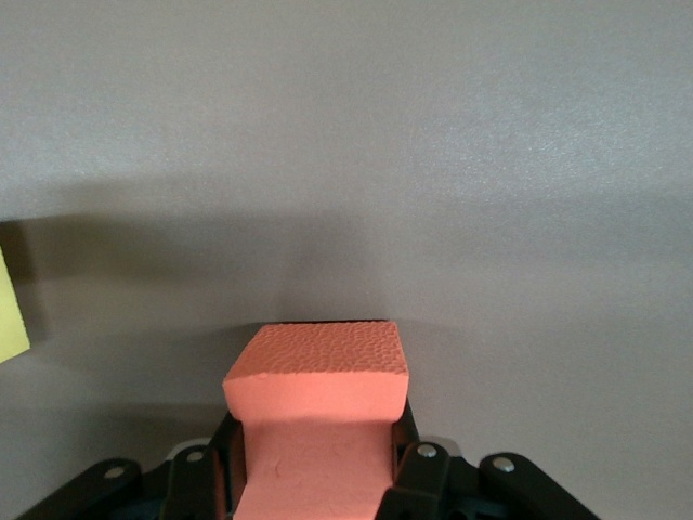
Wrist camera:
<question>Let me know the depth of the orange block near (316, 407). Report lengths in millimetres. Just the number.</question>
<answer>130</answer>
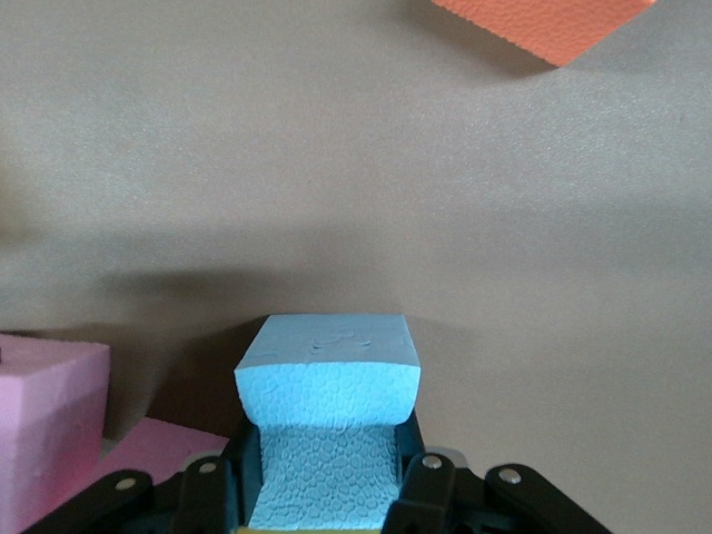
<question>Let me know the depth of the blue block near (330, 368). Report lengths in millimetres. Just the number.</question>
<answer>130</answer>
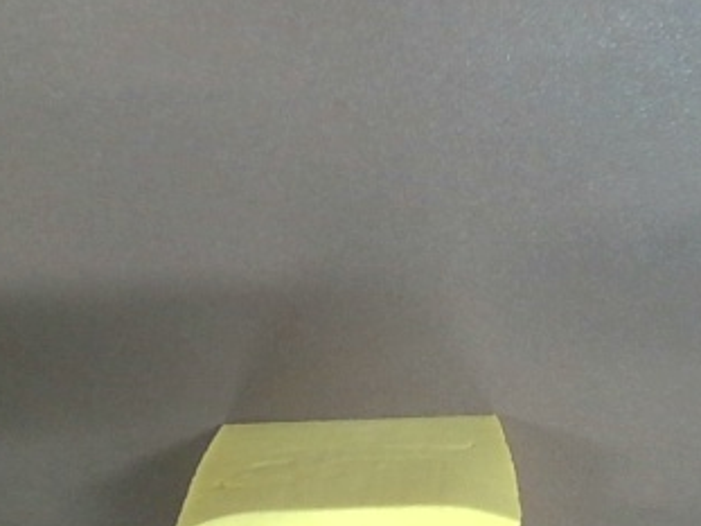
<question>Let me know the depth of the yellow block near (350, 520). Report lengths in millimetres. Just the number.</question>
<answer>138</answer>
